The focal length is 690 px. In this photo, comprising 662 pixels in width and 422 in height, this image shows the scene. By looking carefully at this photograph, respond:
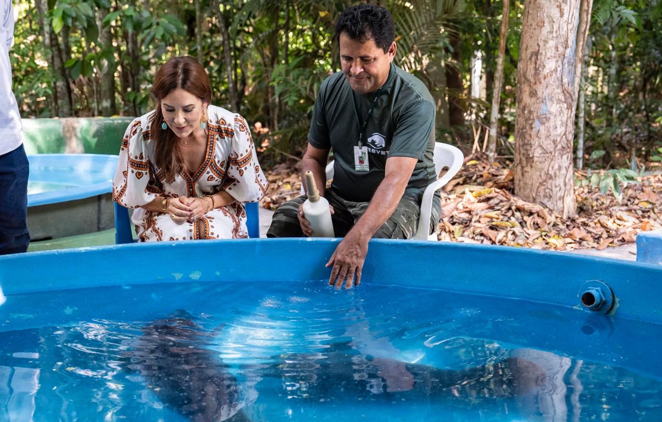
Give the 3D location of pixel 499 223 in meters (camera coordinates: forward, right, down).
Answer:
(4.10, 1.00, 0.08)

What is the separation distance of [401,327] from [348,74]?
1047mm

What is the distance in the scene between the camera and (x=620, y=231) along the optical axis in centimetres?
407

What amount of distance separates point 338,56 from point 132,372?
4.08 m

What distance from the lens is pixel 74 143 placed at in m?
6.55

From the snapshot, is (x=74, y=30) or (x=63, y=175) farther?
(x=74, y=30)

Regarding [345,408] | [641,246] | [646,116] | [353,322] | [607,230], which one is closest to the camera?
[345,408]

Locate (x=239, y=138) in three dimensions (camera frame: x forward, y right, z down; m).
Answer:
(2.80, -0.37, -0.29)

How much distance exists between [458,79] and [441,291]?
14.9 ft

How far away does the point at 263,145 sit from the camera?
7430mm

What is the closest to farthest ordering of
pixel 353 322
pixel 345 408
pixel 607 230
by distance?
pixel 345 408, pixel 353 322, pixel 607 230

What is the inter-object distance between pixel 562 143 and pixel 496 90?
2.50 feet

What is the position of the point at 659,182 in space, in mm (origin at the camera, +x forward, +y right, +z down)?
(5000, 2382, -203)

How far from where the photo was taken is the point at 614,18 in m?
5.70

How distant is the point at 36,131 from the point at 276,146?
2.28 m

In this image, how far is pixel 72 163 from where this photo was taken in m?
5.16

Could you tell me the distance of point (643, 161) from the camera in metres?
6.59

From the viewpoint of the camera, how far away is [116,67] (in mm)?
7766

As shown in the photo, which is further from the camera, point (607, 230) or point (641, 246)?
point (607, 230)

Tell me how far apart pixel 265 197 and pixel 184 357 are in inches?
145

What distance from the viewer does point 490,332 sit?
7.43 feet

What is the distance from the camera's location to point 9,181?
2.57 meters

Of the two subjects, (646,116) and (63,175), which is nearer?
(63,175)
